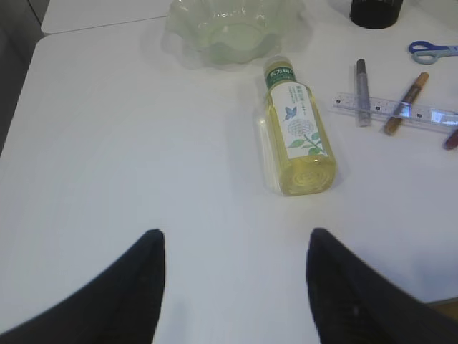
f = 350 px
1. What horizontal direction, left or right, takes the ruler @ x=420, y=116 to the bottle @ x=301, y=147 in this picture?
left
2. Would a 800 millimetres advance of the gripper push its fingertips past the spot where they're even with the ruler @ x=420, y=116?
yes
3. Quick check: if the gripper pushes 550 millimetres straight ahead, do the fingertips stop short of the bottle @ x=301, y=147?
no
